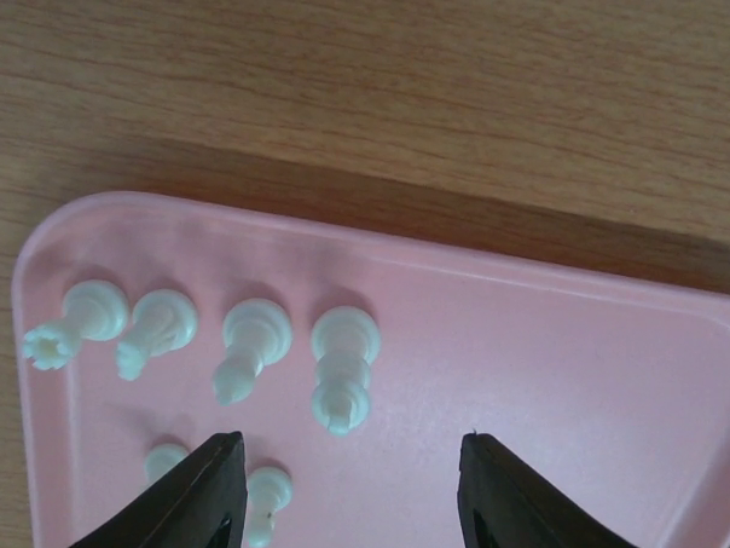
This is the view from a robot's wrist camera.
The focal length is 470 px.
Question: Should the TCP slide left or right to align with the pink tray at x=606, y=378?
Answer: Right.

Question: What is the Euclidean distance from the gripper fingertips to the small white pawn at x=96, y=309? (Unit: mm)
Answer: 81 millimetres.

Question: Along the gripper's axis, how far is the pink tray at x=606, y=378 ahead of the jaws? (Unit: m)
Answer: 0.046 metres.

